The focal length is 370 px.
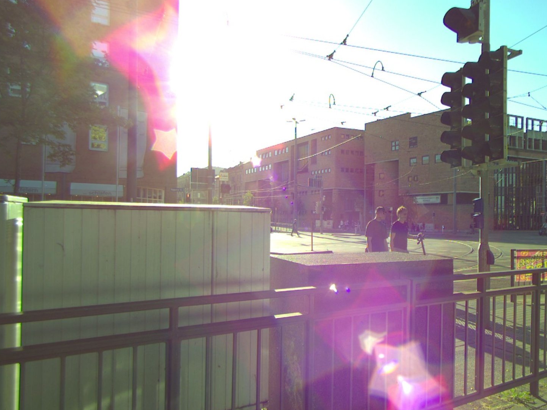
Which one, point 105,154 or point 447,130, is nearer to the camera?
point 447,130

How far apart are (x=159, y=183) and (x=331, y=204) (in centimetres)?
5337

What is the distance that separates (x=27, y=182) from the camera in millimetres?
24229

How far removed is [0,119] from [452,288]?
48.4 feet

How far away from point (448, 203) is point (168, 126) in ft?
164

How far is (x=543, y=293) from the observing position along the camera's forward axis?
292 inches

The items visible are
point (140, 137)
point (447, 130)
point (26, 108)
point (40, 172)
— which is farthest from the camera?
point (40, 172)

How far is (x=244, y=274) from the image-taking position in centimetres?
1031

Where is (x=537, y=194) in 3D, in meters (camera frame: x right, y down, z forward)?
(41.46, -1.65, 55.67)

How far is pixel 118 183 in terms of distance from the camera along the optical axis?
1047 inches

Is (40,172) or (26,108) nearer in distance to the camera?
(26,108)

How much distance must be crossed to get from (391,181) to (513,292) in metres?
67.4

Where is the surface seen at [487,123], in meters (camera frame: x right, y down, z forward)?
(2.60, -0.96, 4.36)

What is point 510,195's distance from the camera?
62173mm

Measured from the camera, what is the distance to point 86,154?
25972 millimetres

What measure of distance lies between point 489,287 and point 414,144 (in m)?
63.3

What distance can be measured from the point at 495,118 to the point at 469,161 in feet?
2.30

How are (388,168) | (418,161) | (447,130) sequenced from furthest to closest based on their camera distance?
(388,168) > (418,161) > (447,130)

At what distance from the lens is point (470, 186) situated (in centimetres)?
6068

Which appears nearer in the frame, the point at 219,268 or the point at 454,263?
the point at 219,268

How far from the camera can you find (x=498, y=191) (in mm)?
62498

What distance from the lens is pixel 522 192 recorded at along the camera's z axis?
6206 centimetres

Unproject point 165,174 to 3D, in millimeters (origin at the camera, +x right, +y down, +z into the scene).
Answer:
(-7891, -2166, 27991)
